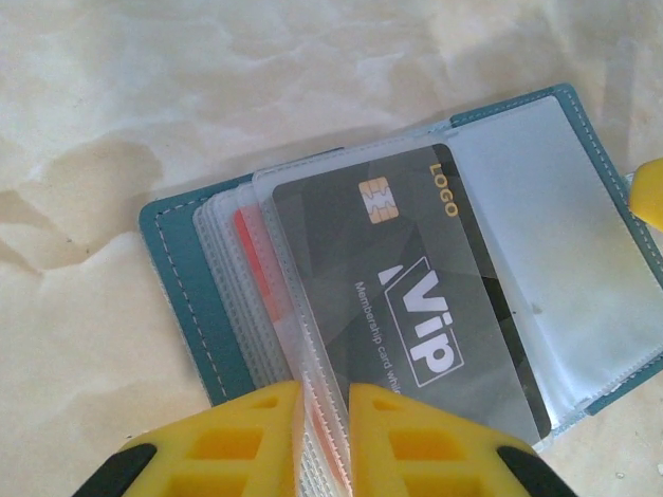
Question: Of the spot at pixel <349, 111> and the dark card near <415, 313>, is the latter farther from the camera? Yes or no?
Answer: no

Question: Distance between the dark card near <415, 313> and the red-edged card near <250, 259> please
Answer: 4.3 cm

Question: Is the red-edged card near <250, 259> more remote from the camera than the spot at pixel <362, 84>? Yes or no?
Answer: no

